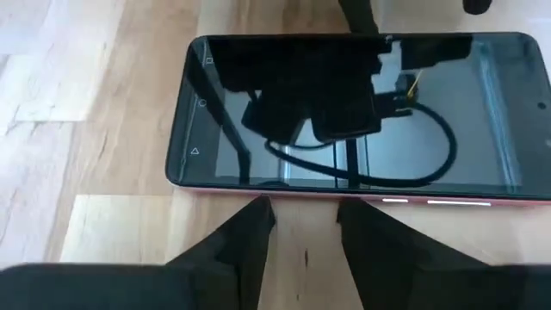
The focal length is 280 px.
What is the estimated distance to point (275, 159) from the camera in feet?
0.342

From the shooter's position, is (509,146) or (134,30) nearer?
(509,146)

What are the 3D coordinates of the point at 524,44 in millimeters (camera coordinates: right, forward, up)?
(102, 114, 46)

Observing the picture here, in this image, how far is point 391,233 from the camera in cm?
7.1

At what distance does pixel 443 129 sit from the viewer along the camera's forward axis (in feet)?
0.343

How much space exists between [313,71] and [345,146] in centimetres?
3.5

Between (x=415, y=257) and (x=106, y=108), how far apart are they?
0.133m

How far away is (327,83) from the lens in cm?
11.3

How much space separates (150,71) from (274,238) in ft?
0.312

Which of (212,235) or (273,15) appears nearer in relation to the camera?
(212,235)

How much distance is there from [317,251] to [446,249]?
1.80 inches

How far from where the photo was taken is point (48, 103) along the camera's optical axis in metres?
0.129

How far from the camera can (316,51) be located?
0.390 feet

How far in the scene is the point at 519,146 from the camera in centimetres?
10.0

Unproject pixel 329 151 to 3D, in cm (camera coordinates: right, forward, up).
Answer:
(2.0, 10.4, 0.2)

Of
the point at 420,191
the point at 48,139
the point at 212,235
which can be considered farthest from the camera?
the point at 48,139

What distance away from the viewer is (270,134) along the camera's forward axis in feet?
0.353

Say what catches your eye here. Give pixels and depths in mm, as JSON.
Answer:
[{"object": "pink case", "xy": [353, 112], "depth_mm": 109}]
